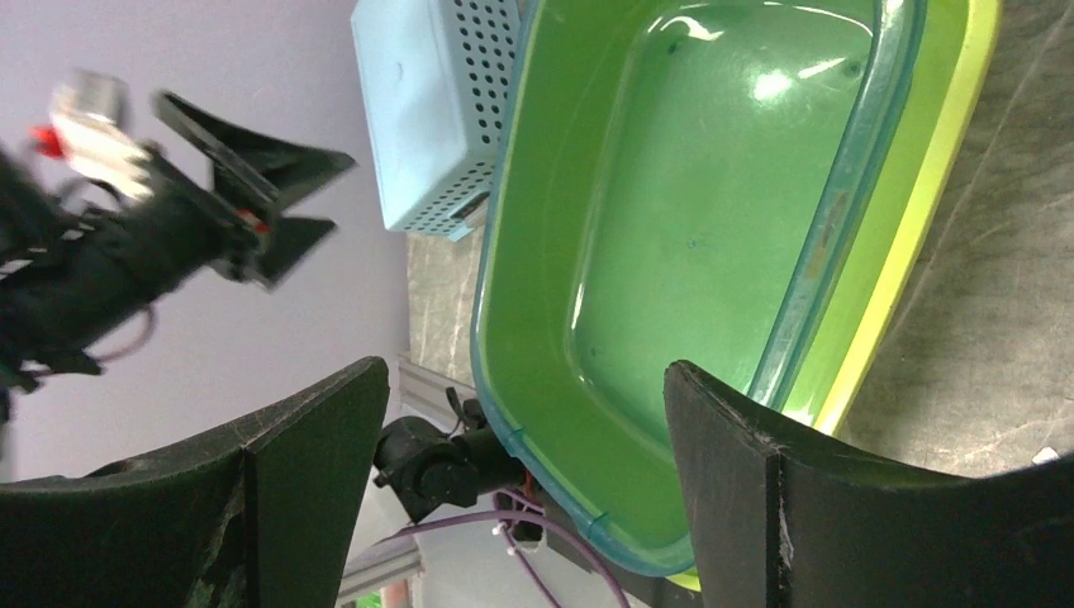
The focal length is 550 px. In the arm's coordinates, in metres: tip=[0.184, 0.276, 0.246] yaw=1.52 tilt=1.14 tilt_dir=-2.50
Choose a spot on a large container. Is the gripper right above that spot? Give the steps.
Large container: at (717, 189)
Spot straight below the gripper: (807, 326)
Gap right in the image: about -0.113 m
Gap up in the image: about 0.072 m
Image right, in the arm's axes = (cos(yaw), sin(yaw)) = (cos(1.52), sin(1.52)) = (0.051, 0.999)
Image up, in the arm's axes = (-sin(yaw), cos(yaw)) = (-0.999, 0.051)
Move = gap right * image right + gap up * image up = -0.113 * (0.051, 0.999) + 0.072 * (-0.999, 0.051) = (-0.078, -0.109) m
Goal = tip + move = (0.184, 0.276) + (-0.078, -0.109) = (0.106, 0.167) m
Length of the move = sqrt((-0.078)^2 + (-0.109)^2) = 0.134 m
Lined up (within 0.02 m)? 0.134 >= 0.02, so no
